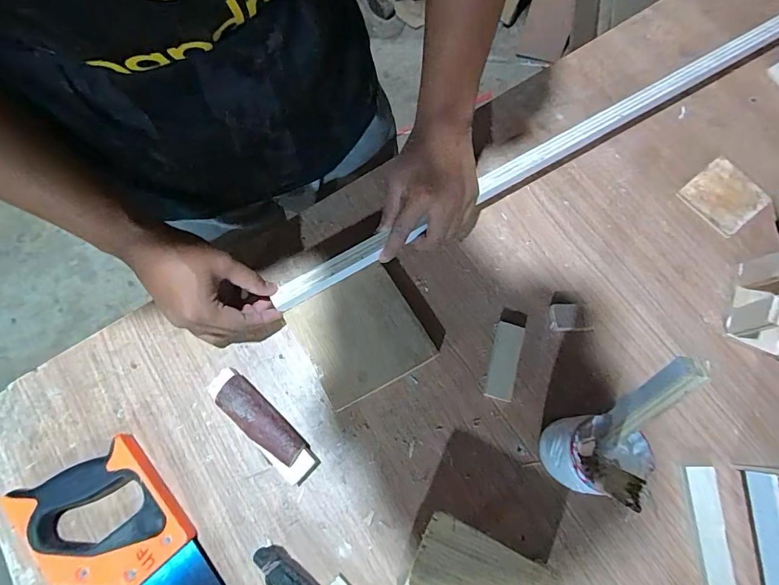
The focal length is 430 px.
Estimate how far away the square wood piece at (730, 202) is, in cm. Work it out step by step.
Endpoints: (698, 173), (750, 219)
True size ≈ 8.1 cm
Apparent size = sqrt((750 - 698)^2 + (219 - 173)^2) = 69 px
Depth = focal length * true size / apparent size = 430 * 8.1 / 69 = 50.5 cm
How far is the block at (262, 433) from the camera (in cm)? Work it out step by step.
Endpoints: (217, 374), (309, 475)
True size ≈ 13.4 cm
Apparent size = sqrt((309 - 217)^2 + (475 - 374)^2) = 137 px
Depth = focal length * true size / apparent size = 430 * 13.4 / 137 = 42.1 cm
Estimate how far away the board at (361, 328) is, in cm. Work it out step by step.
Endpoints: (311, 363), (411, 308)
True size ≈ 12.1 cm
Apparent size = sqrt((411 - 311)^2 + (363 - 308)^2) = 114 px
Depth = focal length * true size / apparent size = 430 * 12.1 / 114 = 45.6 cm
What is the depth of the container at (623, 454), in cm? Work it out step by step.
Endpoints: (540, 436), (650, 474)
True size ≈ 10.1 cm
Apparent size = sqrt((650 - 540)^2 + (474 - 436)^2) = 116 px
Depth = focal length * true size / apparent size = 430 * 10.1 / 116 = 37.4 cm
